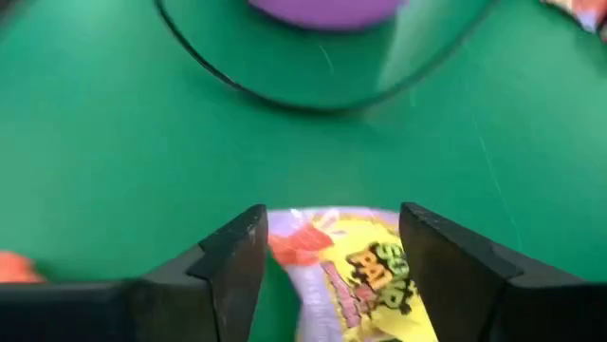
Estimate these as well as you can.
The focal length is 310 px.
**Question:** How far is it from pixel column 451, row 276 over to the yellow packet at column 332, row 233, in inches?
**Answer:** Approximately 2.5 in.

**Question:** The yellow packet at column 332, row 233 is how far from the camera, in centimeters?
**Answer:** 13.4 cm from the camera.

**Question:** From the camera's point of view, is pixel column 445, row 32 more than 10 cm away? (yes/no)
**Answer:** Yes.

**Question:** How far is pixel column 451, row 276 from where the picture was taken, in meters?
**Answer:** The camera is 0.074 m from pixel column 451, row 276.

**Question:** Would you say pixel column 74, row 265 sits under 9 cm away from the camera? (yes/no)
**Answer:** No.

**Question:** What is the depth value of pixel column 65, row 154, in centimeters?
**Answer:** It's 14.5 cm away.

